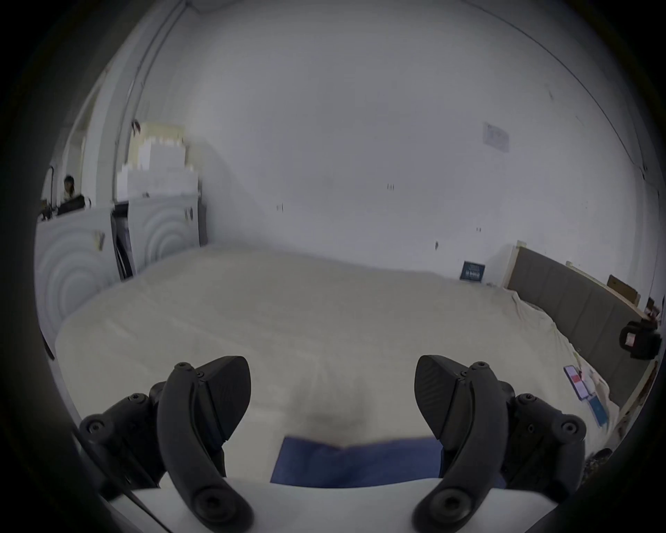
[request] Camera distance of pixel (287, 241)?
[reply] In camera coordinates, pixel (287, 241) has a depth of 121.0 centimeters.
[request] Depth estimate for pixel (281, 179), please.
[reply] Pixel (281, 179) appears at a camera distance of 109.5 centimeters.
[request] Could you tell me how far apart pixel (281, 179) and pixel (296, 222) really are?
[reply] The Euclidean distance from pixel (281, 179) to pixel (296, 222) measures 28.6 centimeters.
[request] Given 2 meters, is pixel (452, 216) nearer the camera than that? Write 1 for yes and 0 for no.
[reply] 1
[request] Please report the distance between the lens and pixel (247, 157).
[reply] In this image, the depth of pixel (247, 157) is roughly 107.2 centimeters.
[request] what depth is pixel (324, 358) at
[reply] The distance between the lens and pixel (324, 358) is 42.1 centimeters.
